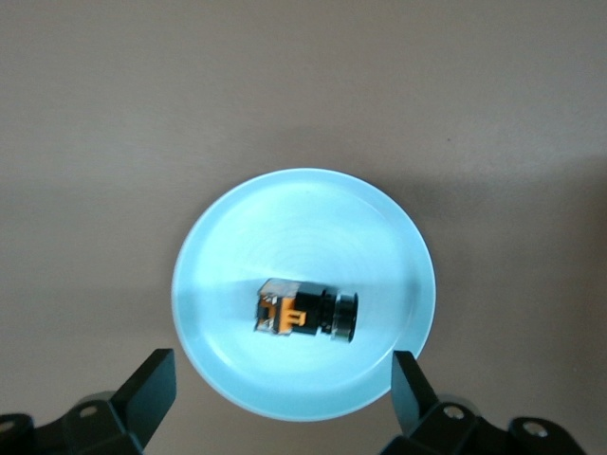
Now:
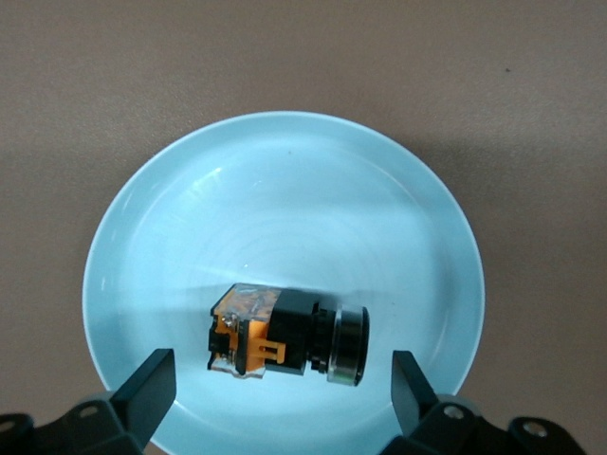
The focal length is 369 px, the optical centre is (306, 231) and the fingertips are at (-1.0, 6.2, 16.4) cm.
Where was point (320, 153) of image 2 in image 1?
[327, 193]
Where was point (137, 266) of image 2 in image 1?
[207, 265]
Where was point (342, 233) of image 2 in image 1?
[342, 245]
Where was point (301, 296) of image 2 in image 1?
[314, 286]
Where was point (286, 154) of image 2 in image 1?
[306, 193]
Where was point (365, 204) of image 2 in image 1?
[357, 226]
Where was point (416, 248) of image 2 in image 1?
[391, 257]
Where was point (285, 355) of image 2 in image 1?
[305, 320]
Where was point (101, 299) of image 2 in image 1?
[183, 286]
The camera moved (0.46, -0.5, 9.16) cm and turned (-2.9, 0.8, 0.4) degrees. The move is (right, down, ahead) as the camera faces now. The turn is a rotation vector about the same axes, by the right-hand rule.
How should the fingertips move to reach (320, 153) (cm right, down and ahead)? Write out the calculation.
Match in image 1: (327, 193)
Lens distortion: small
Corrected for the turn = (327, 193) rotated by (2.9, -0.8, -0.4) degrees = (322, 174)
Disparity in y = 174 − 153 = 21 px
Pixels from centre = 174 − 231 = -57 px
Depth = (focal length × move down − pixels from centre × move ahead) / disparity = (369 × (-0.5) − (-57) × 9.16) / 21 = (-184.5 − (-522.12)) / 21 = 337.62 / 21 = 16.1 cm
Right of the camera = (x − centre x) × depth / focal length = (320 − 306) × 16.1 / 369 = 0.6 cm
Down from the camera = (y − centre y) × depth / focal length = (153 − 231) × 16.1 / 369 = -3.4 cm
Offset = (right, down, depth) − fingertips = (0.6, -3.4, 16.1) − (-1.0, 6.2, 16.4) = (1.6, -9.6, -0.3) cm
Would the fingertips close on that exact spot? no
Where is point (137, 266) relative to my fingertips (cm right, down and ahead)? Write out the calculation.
Match in image 1: (207, 265)
Lens distortion: small
Corrected for the turn = (207, 265) rotated by (2.9, -0.8, -0.4) degrees = (202, 247)
Disparity in x = 202 − 137 = 65 px
Pixels from centre = 202 − 306 = -104 px
Depth = (focal length × move right − pixels from centre × move ahead) / disparity = (369 × 0.46 − (-104) × 9.16) / 65 = (169.74 − (-952.64)) / 65 = 1122.38 / 65 = 17.3 cm
Right of the camera = (x − centre x) × depth / focal length = (137 − 306) × 17.3 / 369 = -7.9 cm
Down from the camera = (y − centre y) × depth / focal length = (266 − 231) × 17.3 / 369 = 1.6 cm
Offset = (right, down, depth) − fingertips = (-7.9, 1.6, 17.3) − (-1.0, 6.2, 16.4) = (-6.9, -4.6, 0.9) cm
Would the fingertips close on that exact spot? no
